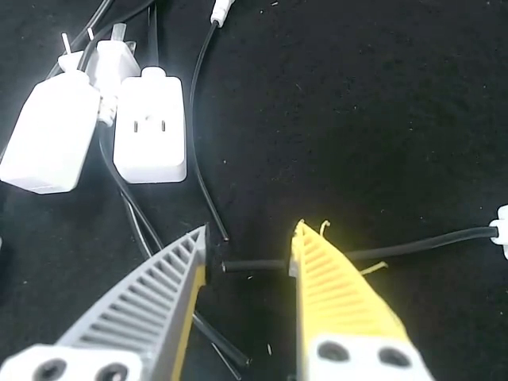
> Roughly how far is the pronged white plug at (50,135) from the white outlet socket at (152,122) in the actual scene?
42mm
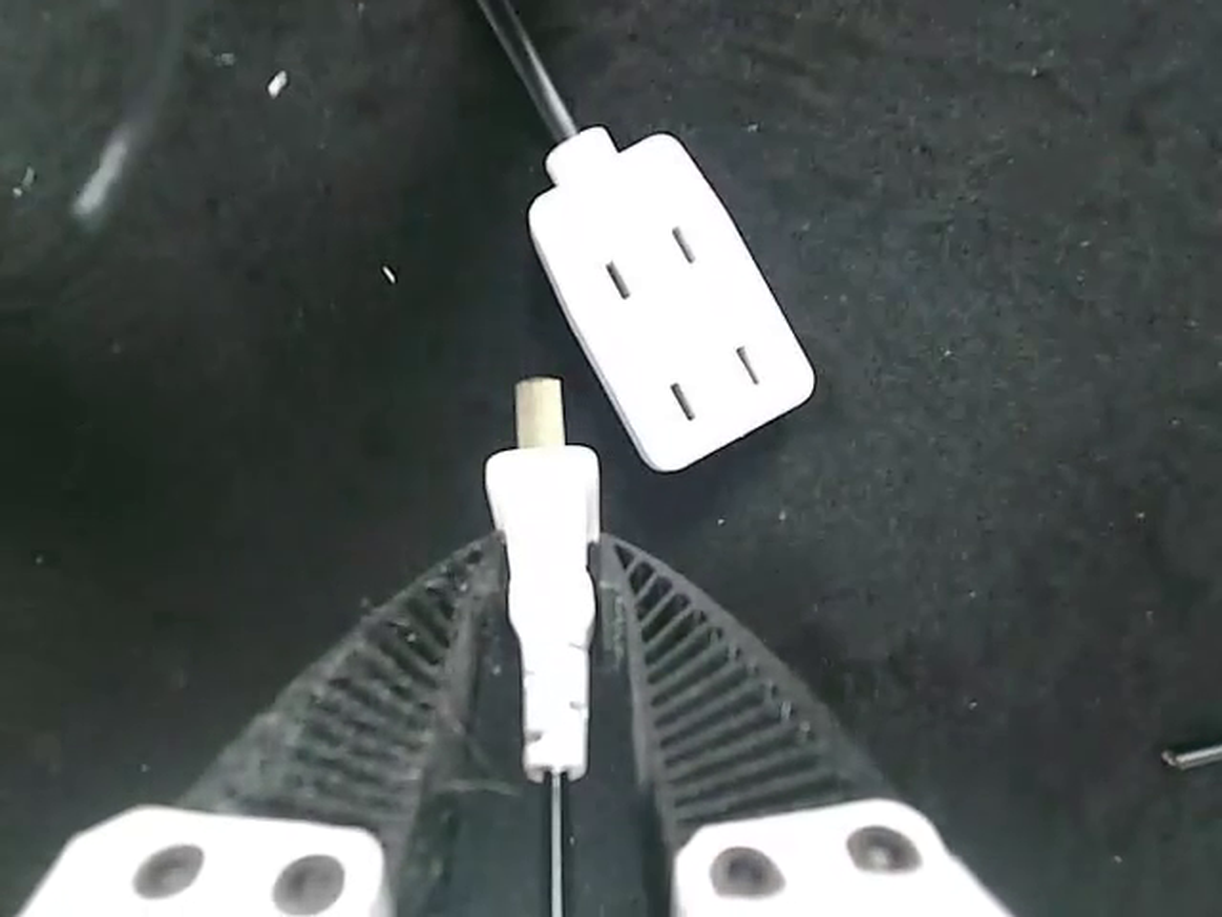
> Roughly how far is the askew outlet socket at (667,325) from the white plug at (545,554) in the actual scene?
40mm
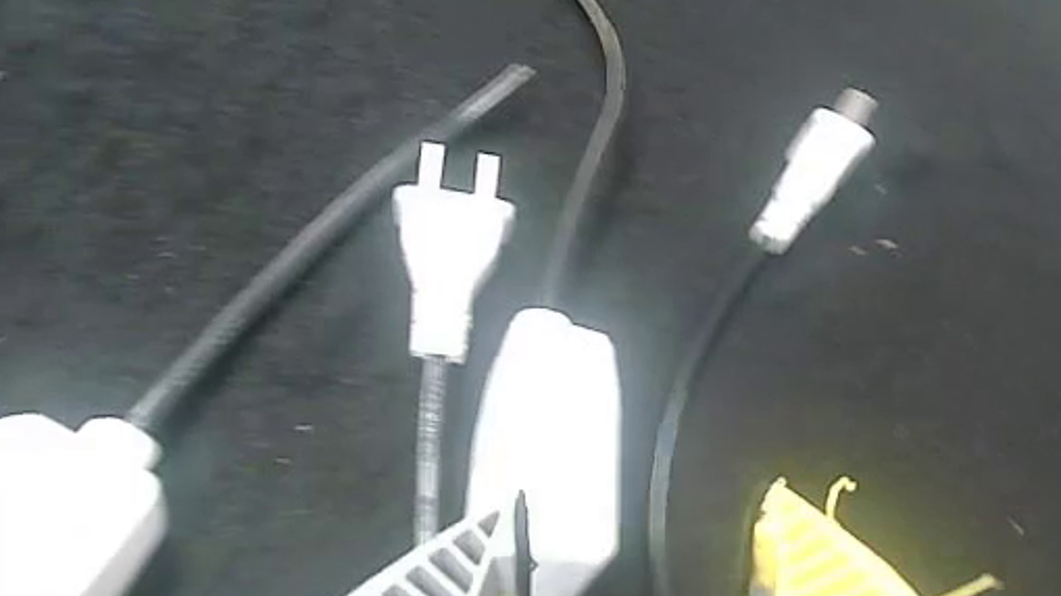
> Roughly how far is the two-prong plug at (451,253) from the slim white connector at (816,174) in the actual scene?
107mm
